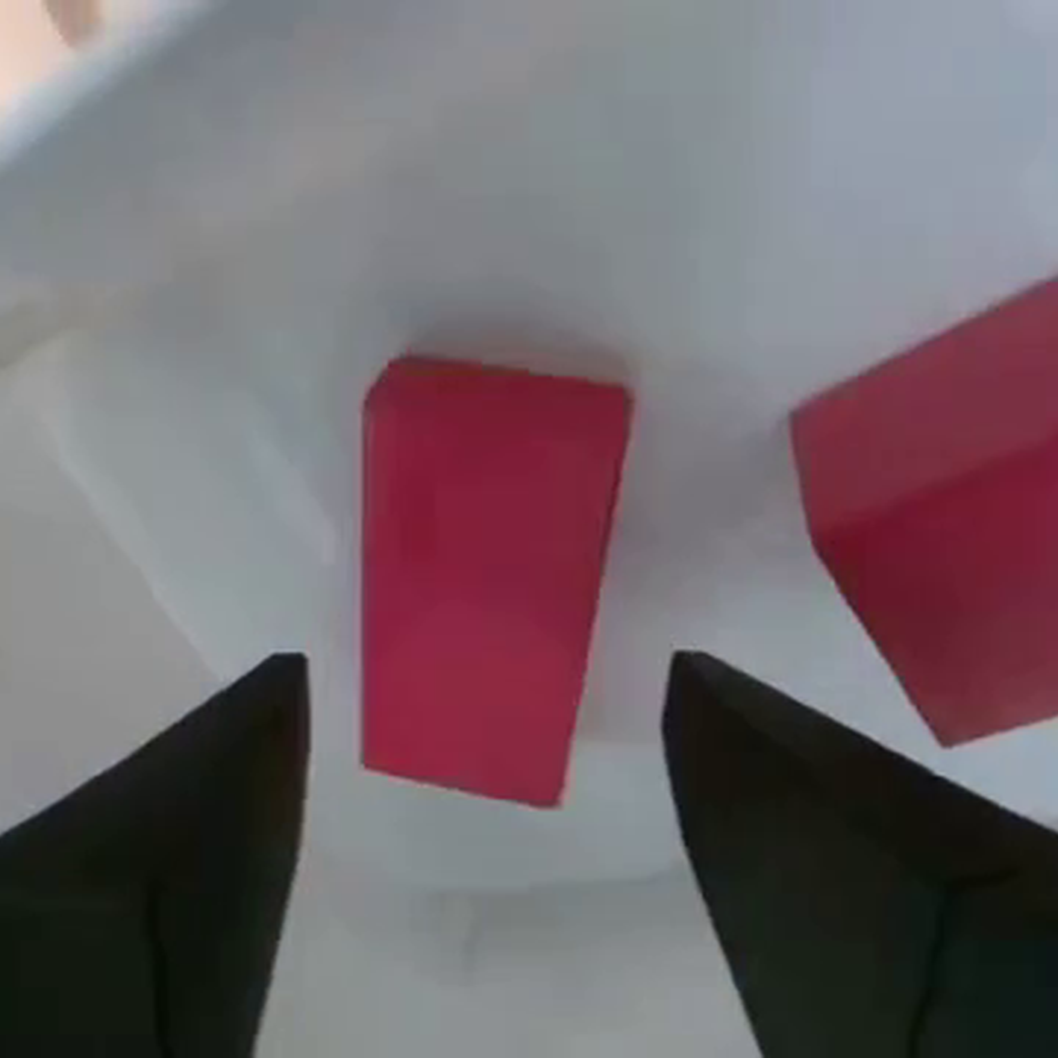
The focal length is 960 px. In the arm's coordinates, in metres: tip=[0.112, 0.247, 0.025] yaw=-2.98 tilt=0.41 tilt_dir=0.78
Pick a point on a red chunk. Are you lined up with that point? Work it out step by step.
Red chunk: at (1041, 551)
Where the gripper would land: (516, 636)
Offset right in the picture ≈ 0.048 m
Offset up in the picture ≈ 0.028 m
Picture right, in the arm's axes = (cos(yaw), sin(yaw)) = (cos(-2.98), sin(-2.98)) = (-0.987, -0.161)
Picture up, in the arm's axes = (-sin(yaw), cos(yaw)) = (0.161, -0.987)
Move = offset right × picture right + offset up × picture up = 0.048 × (-0.987, -0.161) + 0.028 × (0.161, -0.987) = (-0.043, -0.035) m
New position = tip + move = (0.112, 0.247) + (-0.043, -0.035) = (0.069, 0.212) m
Distance to move = √((-0.043)² + (-0.035)²) = 0.055 m
Lined up (within 0.02 m)? 0.055 ≥ 0.02, so no
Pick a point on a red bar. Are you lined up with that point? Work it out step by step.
Red bar: at (492, 577)
Where the gripper would land: (516, 636)
Offset right in the picture ≈ -0.004 m
Offset up in the picture ≈ 0.008 m
Picture right, in the arm's axes = (cos(yaw), sin(yaw)) = (cos(-2.98), sin(-2.98)) = (-0.987, -0.161)
Picture up, in the arm's axes = (-sin(yaw), cos(yaw)) = (0.161, -0.987)
Move = offset right × picture right + offset up × picture up = -0.004 × (-0.987, -0.161) + 0.008 × (0.161, -0.987) = (0.005, -0.007) m
New position = tip + move = (0.112, 0.247) + (0.005, -0.007) = (0.117, 0.240) m
Distance to move = √(0.005² + (-0.007)²) = 0.009 m
Lined up (within 0.02 m)? 0.009 < 0.02, so yes
